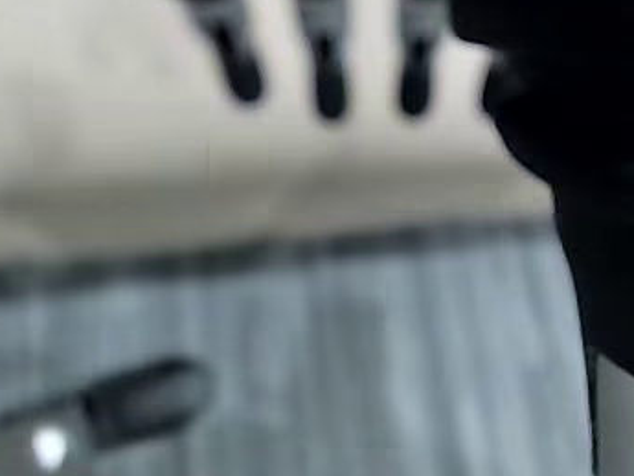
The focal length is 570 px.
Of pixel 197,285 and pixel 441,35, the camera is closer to pixel 441,35.
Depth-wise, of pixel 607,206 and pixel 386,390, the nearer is pixel 607,206.
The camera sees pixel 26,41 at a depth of 38 cm.
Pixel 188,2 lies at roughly 17 cm from the camera.
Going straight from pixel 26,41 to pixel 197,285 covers 33 cm.
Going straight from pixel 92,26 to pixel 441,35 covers 26 cm.
